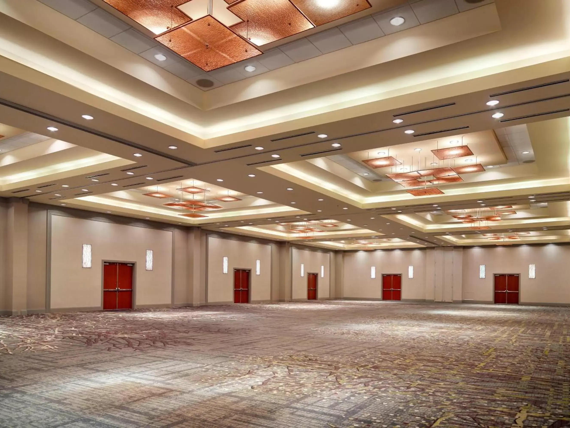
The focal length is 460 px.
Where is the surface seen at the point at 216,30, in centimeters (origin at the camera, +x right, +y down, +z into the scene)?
(-91, -245, 624)

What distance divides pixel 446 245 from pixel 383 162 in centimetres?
2578

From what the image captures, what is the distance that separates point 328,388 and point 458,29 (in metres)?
5.91

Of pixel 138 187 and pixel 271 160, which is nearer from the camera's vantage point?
pixel 271 160

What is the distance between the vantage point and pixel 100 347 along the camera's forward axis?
33.9 ft

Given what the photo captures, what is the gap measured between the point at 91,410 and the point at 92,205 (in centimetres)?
1691

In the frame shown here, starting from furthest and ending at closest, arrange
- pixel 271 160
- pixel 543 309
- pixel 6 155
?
pixel 543 309 > pixel 6 155 > pixel 271 160

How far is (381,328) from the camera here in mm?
15371

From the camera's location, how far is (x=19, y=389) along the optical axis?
6.47 metres

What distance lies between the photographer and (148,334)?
12817mm

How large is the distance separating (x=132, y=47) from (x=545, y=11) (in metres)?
6.91

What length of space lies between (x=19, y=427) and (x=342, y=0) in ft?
19.8

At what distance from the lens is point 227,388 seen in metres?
6.61

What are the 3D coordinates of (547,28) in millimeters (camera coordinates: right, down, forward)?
(4101, -2895, 7130)

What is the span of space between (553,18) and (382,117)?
11.1ft

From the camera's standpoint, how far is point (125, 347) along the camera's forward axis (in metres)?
10.4

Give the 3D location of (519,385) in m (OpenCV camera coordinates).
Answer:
(3.55, 2.60, 6.94)

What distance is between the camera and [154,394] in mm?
6233

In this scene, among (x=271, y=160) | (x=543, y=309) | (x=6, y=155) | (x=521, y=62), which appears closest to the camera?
(x=521, y=62)

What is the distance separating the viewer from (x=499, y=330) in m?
15.2

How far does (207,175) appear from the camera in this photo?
1503 cm

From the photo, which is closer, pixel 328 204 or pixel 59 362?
pixel 59 362

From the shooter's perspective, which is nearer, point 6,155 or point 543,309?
point 6,155
